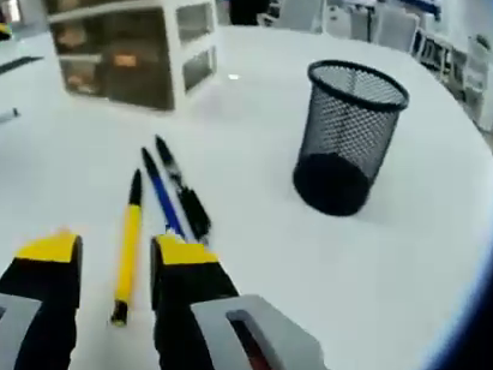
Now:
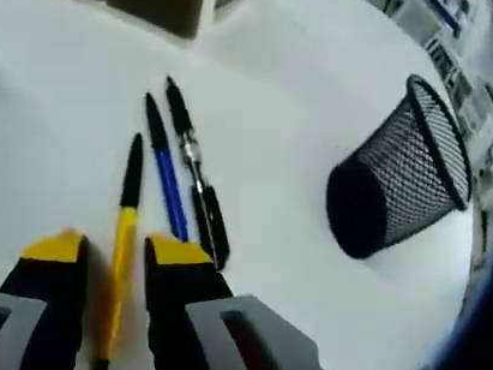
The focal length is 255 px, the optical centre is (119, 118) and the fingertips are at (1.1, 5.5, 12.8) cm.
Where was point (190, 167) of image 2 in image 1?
[174, 180]
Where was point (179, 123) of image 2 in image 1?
[164, 158]
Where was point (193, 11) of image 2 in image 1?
[169, 90]
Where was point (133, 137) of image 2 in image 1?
[134, 172]
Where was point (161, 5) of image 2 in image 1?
[147, 92]
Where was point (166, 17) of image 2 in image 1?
[152, 99]
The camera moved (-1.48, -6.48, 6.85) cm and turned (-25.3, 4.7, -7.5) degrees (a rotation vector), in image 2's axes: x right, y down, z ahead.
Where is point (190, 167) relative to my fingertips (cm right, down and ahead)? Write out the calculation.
Same point in image 1: (174, 180)
Lens distortion: small
Without the rotation = (174, 180) rotated by (25.3, -4.7, 7.5) degrees = (151, 71)
Shift in y = 71 - 167 = -96 px
Pixels from centre = 71 - 118 = -47 px
Depth = (focal length · move down - pixels from centre · move ahead) / shift = (255 · (-6.48) - (-47) · 6.85) / (-96) = (-1652.4 - (-321.95)) / (-96) = -1330.45 / (-96) = 13.9 cm
Right of the camera ≈ 4.0 cm
Down from the camera ≈ 2.8 cm
Offset = (right, down, depth) - fingertips = (4.0, 2.8, 13.9) - (1.1, 5.5, 12.8) = (2.9, -2.7, 1.1) cm
Is that point where the fingertips would close? no
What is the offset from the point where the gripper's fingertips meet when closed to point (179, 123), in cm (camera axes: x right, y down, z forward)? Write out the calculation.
Same point in image 1: (164, 158)
Lens distortion: small
Without the rotation = (164, 158) rotated by (25.3, -4.7, 7.5) degrees = (145, 48)
Shift in y = 48 - 123 = -75 px
Pixels from centre = 48 - 118 = -70 px
Depth = (focal length · move down - pixels from centre · move ahead) / shift = (255 · (-6.48) - (-70) · 6.85) / (-75) = (-1652.4 - (-479.5)) / (-75) = -1172.9 / (-75) = 15.6 cm
Right of the camera = (x - centre x) · depth / focal length = (179 - 119) · 15.6 / 255 = 3.7 cm
Down from the camera = (y - centre y) · depth / focal length = (123 - 118) · 15.6 / 255 = 0.3 cm
Offset = (right, down, depth) - fingertips = (3.7, 0.3, 15.6) - (1.1, 5.5, 12.8) = (2.6, -5.2, 2.8) cm
Is that point where the fingertips would close? no
